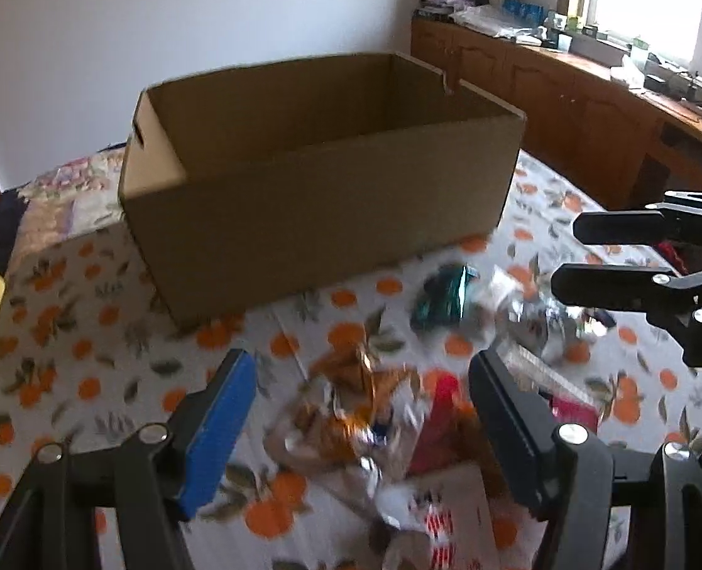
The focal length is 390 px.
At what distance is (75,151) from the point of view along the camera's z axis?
153.5 centimetres

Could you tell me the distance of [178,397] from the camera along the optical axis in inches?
9.24

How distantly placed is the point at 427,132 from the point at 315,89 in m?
0.229

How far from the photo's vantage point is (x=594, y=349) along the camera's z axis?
0.261m

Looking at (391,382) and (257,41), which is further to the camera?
(257,41)

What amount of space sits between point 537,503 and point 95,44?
2.057 m

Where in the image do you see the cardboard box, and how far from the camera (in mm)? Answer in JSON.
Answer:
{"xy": [317, 192], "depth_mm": 237}

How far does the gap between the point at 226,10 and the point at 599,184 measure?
6.084 feet

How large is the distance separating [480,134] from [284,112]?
9.69 inches

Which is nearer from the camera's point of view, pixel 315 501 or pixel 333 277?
pixel 315 501

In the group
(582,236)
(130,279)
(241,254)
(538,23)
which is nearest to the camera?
(582,236)

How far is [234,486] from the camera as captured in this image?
19.6 centimetres

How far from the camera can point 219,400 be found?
0.299 ft

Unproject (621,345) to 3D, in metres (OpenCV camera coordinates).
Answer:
(0.222, 0.055, 0.260)

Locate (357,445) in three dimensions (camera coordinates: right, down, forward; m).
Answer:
(0.003, 0.090, 0.204)

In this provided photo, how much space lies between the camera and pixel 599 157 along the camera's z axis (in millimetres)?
1195

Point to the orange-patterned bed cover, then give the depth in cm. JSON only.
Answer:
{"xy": [72, 343], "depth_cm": 25.6}

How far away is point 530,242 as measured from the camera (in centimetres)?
35.0

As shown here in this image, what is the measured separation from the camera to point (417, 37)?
187.7 centimetres
